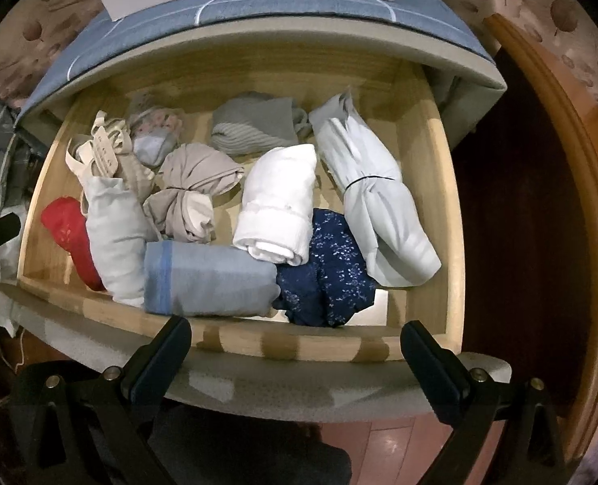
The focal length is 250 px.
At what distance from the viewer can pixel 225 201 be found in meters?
0.215

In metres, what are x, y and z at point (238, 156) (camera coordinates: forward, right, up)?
(0.217, -0.055, 0.079)

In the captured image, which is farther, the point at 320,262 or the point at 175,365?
the point at 320,262

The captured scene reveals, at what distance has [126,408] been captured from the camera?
0.154 feet

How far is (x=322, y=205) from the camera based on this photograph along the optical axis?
209 millimetres

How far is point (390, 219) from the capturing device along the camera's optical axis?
156 mm

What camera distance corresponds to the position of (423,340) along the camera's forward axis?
3.27 inches

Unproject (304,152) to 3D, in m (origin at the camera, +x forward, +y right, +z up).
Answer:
(0.180, 0.004, 0.068)

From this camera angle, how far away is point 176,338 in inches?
3.39

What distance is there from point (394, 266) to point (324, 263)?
0.164 ft

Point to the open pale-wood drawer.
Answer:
(438, 202)

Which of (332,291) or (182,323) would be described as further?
(332,291)

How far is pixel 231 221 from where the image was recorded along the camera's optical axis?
0.702 ft

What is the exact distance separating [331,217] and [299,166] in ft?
0.147

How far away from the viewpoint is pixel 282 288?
17.3cm

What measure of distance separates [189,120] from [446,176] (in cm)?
24.5

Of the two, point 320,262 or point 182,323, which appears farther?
point 320,262

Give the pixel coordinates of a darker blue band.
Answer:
(165,278)

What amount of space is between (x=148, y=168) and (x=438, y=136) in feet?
0.864
